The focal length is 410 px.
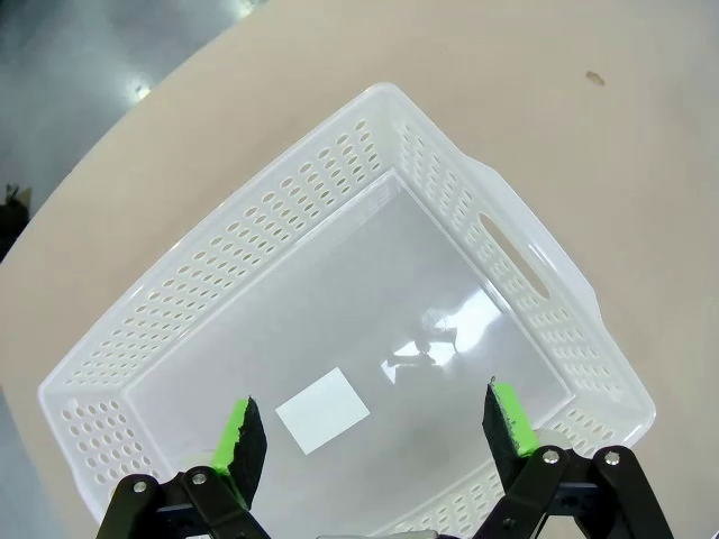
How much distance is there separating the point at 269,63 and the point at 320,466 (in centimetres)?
29.2

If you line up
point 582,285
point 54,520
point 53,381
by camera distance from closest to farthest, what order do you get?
point 582,285 < point 53,381 < point 54,520

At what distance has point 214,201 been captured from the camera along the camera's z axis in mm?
272

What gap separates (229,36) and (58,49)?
2.258 m

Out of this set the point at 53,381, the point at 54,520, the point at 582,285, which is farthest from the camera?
the point at 54,520

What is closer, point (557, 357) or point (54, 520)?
point (557, 357)

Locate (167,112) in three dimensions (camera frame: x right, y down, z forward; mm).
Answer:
(-157, -133, 290)

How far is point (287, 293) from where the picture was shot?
0.839 ft

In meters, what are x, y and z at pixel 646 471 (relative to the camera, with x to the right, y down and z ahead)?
(0.193, 0.132, 0.202)

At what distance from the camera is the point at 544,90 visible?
0.245m

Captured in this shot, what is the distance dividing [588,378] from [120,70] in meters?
1.938

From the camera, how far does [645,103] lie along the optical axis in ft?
0.761

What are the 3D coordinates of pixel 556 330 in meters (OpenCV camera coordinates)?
(0.104, 0.029, 0.196)

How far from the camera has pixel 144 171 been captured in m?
0.287

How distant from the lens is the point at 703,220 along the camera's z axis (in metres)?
0.215

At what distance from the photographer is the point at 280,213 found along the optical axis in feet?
0.719

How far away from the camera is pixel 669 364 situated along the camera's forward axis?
0.687ft

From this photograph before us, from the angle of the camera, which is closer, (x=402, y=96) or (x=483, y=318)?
(x=402, y=96)

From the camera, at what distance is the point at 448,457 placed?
227mm

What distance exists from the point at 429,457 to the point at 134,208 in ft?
0.916

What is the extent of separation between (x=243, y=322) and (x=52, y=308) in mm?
200

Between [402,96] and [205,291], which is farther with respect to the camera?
[205,291]

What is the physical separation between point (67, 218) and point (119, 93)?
1493 millimetres
